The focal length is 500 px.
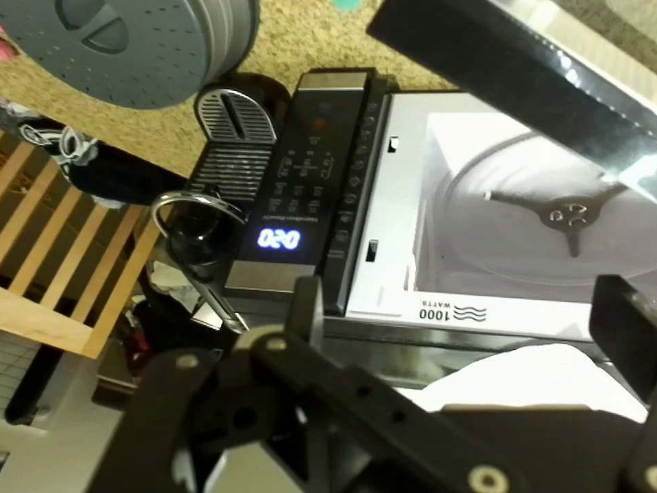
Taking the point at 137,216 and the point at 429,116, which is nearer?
the point at 429,116

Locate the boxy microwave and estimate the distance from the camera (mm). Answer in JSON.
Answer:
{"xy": [398, 205], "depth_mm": 462}

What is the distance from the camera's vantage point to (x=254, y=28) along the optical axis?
21.20 inches

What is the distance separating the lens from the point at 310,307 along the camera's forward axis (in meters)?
0.14

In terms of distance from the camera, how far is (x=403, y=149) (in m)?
0.50

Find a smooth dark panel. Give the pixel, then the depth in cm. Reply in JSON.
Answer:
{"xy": [296, 172], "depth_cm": 46.7}

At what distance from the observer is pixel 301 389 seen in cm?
9.6

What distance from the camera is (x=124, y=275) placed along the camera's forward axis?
1.16 metres

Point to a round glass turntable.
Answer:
[521, 253]

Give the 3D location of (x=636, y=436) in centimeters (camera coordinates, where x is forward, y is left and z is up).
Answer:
(8.2, -5.3, -3.3)

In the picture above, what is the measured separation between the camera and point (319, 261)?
40.7 centimetres

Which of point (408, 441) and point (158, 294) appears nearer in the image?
point (408, 441)

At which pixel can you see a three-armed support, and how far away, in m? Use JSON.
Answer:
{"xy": [562, 218], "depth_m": 0.607}

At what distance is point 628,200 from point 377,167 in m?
0.31

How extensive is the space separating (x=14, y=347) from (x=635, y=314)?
448.0 centimetres

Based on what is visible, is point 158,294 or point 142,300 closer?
point 158,294

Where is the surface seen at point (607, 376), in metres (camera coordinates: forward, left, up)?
(0.347, -0.201, -0.094)

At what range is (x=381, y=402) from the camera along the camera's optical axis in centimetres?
8.8

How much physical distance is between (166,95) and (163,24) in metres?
0.09

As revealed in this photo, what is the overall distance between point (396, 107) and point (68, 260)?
873 mm

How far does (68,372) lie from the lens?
392.8 centimetres

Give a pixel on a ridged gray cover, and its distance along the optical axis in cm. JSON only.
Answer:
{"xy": [152, 62], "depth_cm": 50.8}
